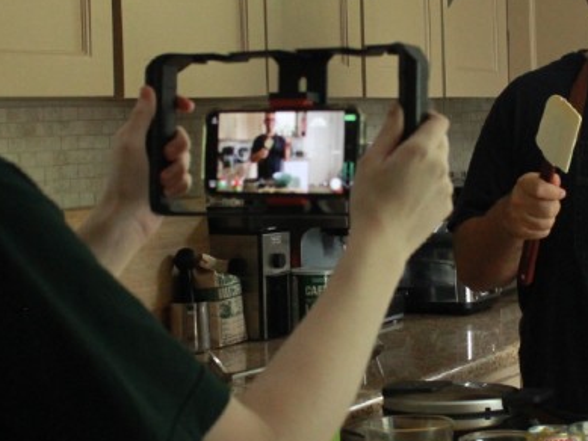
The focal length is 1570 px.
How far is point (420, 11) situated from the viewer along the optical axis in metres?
3.31

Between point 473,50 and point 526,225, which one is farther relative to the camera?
point 473,50

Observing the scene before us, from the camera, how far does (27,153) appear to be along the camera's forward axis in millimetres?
2754

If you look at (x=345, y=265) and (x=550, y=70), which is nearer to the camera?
(x=345, y=265)

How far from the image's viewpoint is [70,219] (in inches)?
108

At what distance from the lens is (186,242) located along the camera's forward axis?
3.08 metres

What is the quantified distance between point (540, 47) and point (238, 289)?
1124mm

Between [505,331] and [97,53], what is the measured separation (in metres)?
1.27

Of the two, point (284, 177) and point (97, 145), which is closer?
point (284, 177)

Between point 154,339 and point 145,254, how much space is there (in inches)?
80.6

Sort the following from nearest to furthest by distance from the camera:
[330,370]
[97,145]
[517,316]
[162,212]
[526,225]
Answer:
[330,370] → [162,212] → [526,225] → [97,145] → [517,316]

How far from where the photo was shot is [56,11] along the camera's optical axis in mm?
2210

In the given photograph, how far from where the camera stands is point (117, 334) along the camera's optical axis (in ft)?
2.92

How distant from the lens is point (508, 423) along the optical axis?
2.06 meters

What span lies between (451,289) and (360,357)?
2.46m

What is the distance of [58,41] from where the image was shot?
2.22 meters

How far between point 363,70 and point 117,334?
7.21 feet

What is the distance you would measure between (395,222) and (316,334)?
0.44 ft

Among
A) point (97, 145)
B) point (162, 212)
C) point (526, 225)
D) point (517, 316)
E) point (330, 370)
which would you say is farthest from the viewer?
point (517, 316)

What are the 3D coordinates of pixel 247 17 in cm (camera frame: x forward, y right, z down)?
(265, -8, -34)

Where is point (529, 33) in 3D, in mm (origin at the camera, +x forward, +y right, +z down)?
(3736, 566, -448)

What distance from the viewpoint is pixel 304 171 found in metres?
1.39

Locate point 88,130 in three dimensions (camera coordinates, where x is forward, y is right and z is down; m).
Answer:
(2.90, -0.38, -0.17)
